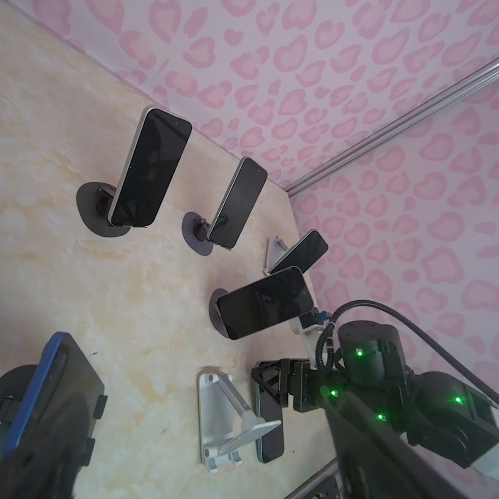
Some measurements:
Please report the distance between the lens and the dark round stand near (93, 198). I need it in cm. 40.3
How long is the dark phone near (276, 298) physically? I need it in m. 0.146
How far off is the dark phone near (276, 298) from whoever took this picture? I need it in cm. 44.5
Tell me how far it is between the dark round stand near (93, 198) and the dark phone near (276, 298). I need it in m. 0.311
